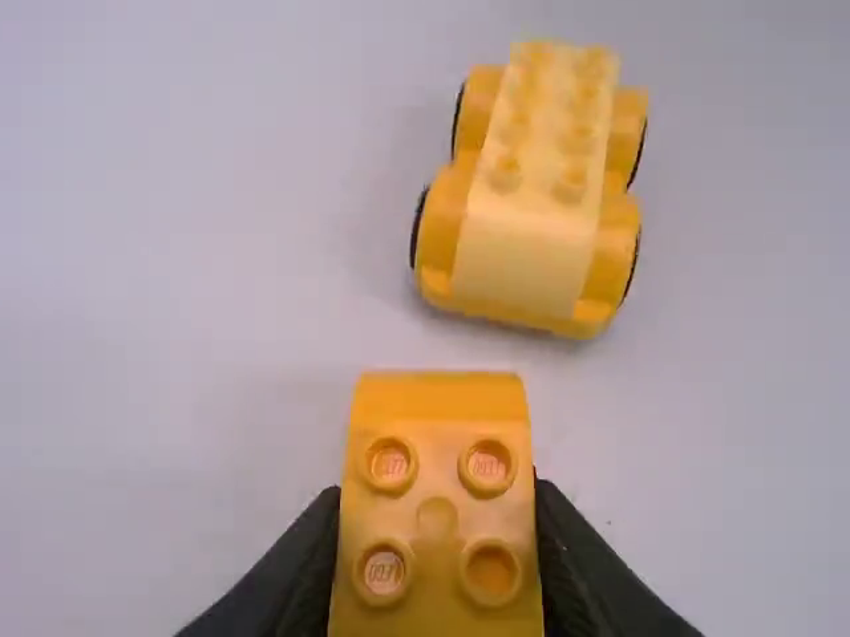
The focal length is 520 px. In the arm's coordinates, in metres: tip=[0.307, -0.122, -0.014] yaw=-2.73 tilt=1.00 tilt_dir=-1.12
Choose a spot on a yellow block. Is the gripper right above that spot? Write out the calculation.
Yellow block: pixel (438, 511)
Where the gripper would land: (439, 511)
Offset right in the picture ≈ 0.001 m
Offset up in the picture ≈ -0.003 m
Picture right, in the arm's axes = (cos(yaw), sin(yaw)) = (cos(-2.73), sin(-2.73)) = (-0.916, -0.400)
Picture up, in the arm's axes = (-sin(yaw), cos(yaw)) = (0.400, -0.916)
Move = offset right × picture right + offset up × picture up = 0.001 × (-0.916, -0.400) + (-0.003) × (0.400, -0.916) = (-0.002, 0.002) m
New position = tip + move = (0.307, -0.122) + (-0.002, 0.002) = (0.305, -0.120) m
Distance to move = √((-0.002)² + 0.002²) = 0.003 m
Lined up (within 0.02 m)? 0.003 < 0.02, so yes
